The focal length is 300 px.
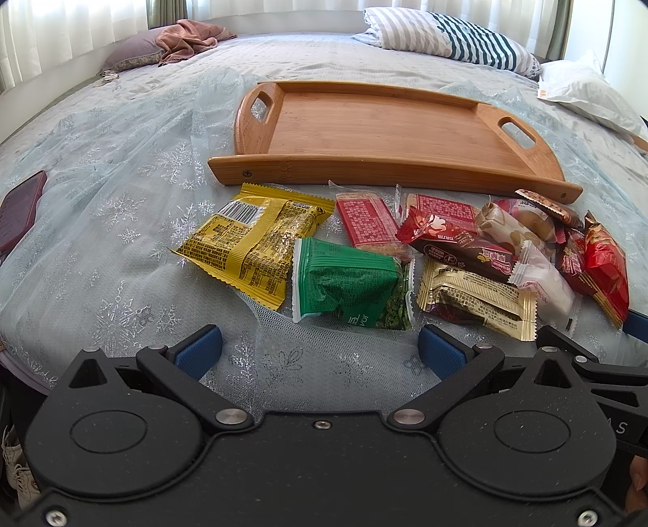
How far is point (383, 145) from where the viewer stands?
0.29 meters

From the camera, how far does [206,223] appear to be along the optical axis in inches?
7.16

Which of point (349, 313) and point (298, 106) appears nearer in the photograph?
point (349, 313)

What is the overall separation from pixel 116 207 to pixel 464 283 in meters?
0.27

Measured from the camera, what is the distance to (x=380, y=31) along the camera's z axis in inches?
37.92

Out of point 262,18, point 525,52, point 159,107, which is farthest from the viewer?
point 262,18

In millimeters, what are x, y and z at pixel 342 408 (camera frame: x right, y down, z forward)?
(9, 69, 123)

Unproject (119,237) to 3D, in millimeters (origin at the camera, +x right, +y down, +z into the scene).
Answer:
(-153, -13, 191)

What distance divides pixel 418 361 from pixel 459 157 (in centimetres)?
23.3

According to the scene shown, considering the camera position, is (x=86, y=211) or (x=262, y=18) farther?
(x=262, y=18)

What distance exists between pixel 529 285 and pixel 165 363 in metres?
0.19

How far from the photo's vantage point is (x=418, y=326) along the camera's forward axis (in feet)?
0.50

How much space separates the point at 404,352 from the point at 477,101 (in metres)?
0.46

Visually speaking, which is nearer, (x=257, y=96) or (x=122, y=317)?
(x=122, y=317)

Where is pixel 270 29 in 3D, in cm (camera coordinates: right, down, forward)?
(-29.4, -126.7, 134.0)

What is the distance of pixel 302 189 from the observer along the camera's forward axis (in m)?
0.24

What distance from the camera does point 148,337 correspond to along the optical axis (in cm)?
14.1

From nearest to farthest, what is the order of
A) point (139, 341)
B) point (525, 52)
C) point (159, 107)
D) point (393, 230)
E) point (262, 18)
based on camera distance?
point (139, 341)
point (393, 230)
point (159, 107)
point (525, 52)
point (262, 18)

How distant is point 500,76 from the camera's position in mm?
869

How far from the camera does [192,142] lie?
29.1 cm

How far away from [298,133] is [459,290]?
22.8 cm

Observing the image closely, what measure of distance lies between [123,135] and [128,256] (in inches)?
10.19

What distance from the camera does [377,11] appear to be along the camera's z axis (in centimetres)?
102.7
